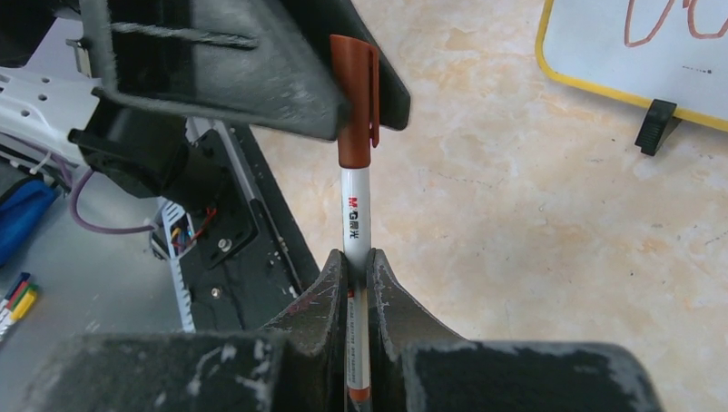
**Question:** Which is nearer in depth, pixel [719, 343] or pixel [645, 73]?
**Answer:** Going with pixel [719, 343].

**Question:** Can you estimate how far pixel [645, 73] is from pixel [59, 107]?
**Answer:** They're about 450 mm apart.

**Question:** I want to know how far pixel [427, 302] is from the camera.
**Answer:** It's roughly 300 mm from the lens.

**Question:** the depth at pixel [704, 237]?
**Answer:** Roughly 234 mm.

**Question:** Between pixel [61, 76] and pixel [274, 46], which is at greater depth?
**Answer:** Pixel [61, 76], by depth.

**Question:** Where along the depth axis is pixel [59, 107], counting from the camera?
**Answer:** Pixel [59, 107] sits about 335 mm away.

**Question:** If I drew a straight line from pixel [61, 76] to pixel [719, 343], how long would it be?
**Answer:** roughly 515 mm

